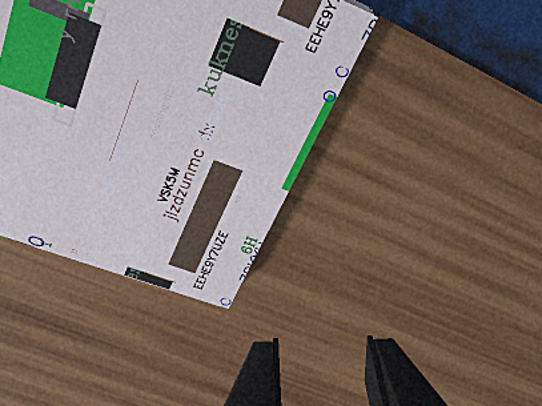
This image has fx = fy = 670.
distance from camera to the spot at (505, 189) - 23.8 cm
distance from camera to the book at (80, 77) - 20.1 cm
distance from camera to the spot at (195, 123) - 21.0 cm
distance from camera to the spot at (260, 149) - 21.6 cm
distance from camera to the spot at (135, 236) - 23.0 cm
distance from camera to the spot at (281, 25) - 19.6 cm
